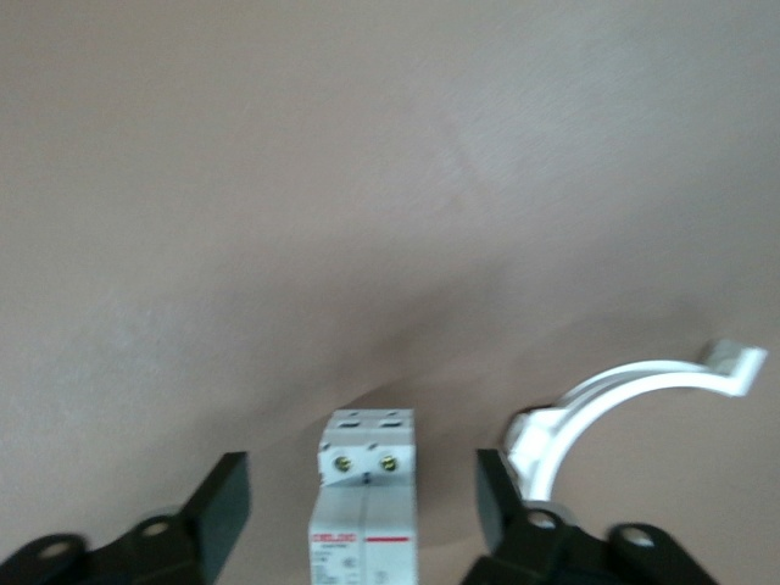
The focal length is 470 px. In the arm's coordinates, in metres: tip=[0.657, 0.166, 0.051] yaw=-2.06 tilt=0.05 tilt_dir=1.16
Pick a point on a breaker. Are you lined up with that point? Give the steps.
Breaker: pixel (363, 518)
Going straight down, the gripper lands at: (364, 453)
Gap right in the picture ≈ 0.002 m
Gap up in the picture ≈ -0.012 m
Picture right, in the arm's axes = (cos(yaw), sin(yaw)) = (cos(-2.06), sin(-2.06)) = (-0.470, -0.883)
Picture up, in the arm's axes = (-sin(yaw), cos(yaw)) = (0.883, -0.470)
Move = gap right × picture right + gap up × picture up = 0.002 × (-0.470, -0.883) + (-0.012) × (0.883, -0.470) = (-0.012, 0.004) m
Target = tip + move = (0.657, 0.166) + (-0.012, 0.004) = (0.645, 0.170) m
Length of the move = √((-0.012)² + 0.004²) = 0.013 m
Lined up (within 0.02 m)? 0.013 < 0.02, so yes
